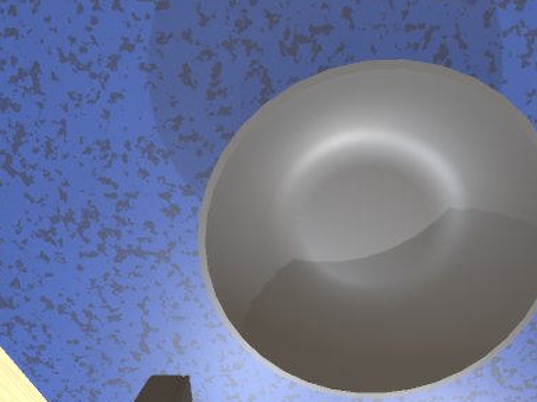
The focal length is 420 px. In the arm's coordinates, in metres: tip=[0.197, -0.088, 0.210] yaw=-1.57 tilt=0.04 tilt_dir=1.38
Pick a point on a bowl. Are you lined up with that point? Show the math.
Bowl: at (381, 228)
Going straight down, the gripper lands at: (344, 215)
Error right in the picture: about 0.017 m
Error up in the picture: about -0.006 m
Picture right, in the arm's axes = (cos(yaw), sin(yaw)) = (cos(-1.57), sin(-1.57)) = (0.001, -1.000)
Picture up, in the arm's axes = (-sin(yaw), cos(yaw)) = (1.000, 0.001)
Move = error right * picture right + error up * picture up = 0.017 * (0.001, -1.000) + (-0.006) * (1.000, 0.001) = (-0.006, -0.017) m
Target = tip + move = (0.197, -0.088) + (-0.006, -0.017) = (0.191, -0.105) m
Length of the move = sqrt((-0.006)^2 + (-0.017)^2) = 0.018 m
Lined up (within 0.02 m)? 0.018 < 0.02, so yes
